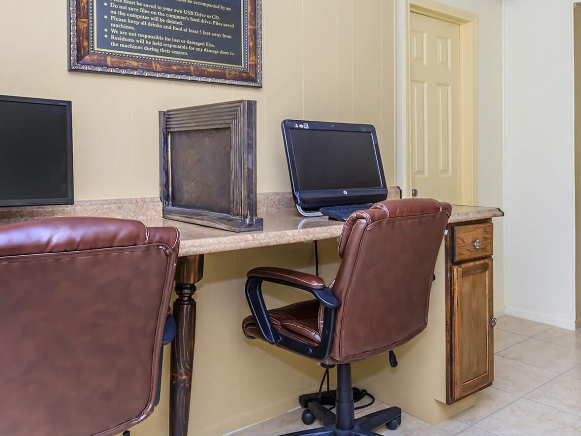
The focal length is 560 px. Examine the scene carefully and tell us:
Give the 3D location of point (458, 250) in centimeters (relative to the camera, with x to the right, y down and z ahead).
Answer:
(74, 14, 239)

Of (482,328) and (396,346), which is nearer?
(396,346)

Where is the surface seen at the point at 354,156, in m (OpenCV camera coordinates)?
(0.32, -0.30, 2.66)

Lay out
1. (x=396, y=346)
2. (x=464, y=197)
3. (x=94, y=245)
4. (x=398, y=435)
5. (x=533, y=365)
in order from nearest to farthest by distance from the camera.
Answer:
(x=94, y=245)
(x=396, y=346)
(x=398, y=435)
(x=533, y=365)
(x=464, y=197)

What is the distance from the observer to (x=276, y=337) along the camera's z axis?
80.5 inches

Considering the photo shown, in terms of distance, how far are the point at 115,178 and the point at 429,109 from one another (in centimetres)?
218

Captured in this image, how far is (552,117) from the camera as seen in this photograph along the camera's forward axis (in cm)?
374

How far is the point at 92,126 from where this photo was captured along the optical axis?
6.85 feet

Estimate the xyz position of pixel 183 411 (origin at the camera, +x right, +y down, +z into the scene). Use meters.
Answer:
(-0.38, 0.71, 2.16)

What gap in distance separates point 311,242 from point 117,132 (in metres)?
1.06

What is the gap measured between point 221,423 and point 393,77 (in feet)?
6.48

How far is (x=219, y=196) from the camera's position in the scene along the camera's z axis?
6.50 ft

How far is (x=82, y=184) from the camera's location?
2081 mm

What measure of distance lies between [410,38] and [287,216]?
1.67 m

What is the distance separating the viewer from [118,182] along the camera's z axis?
2.16 meters

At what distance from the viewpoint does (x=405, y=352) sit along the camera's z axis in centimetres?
263

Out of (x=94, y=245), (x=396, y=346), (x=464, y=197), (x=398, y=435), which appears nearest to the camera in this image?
(x=94, y=245)

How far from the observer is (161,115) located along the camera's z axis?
2.25 m

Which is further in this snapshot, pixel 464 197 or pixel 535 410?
pixel 464 197

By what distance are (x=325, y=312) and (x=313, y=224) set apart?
34 centimetres

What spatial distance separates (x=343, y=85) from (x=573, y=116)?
6.06 ft

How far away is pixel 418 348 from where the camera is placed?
101 inches

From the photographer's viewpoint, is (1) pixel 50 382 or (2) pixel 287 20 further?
(2) pixel 287 20
